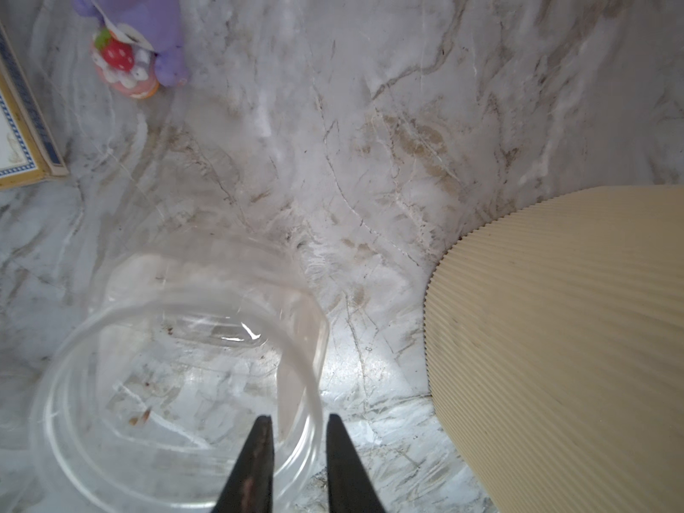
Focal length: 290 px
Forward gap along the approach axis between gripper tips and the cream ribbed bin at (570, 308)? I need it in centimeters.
About 3.9 cm

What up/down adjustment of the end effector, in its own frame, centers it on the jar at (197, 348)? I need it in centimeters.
Down by 4.3 cm

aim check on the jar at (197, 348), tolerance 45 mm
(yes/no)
No

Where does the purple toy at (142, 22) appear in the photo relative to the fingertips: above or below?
Above

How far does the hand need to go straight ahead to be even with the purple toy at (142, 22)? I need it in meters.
About 0.073 m

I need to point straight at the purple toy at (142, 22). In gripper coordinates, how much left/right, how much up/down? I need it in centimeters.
Left by 6.0 cm / up by 11.6 cm

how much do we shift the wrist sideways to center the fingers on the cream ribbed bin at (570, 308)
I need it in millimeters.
Right by 114 mm

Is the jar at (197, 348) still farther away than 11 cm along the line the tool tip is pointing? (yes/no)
No

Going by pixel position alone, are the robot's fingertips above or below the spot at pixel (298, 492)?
Above

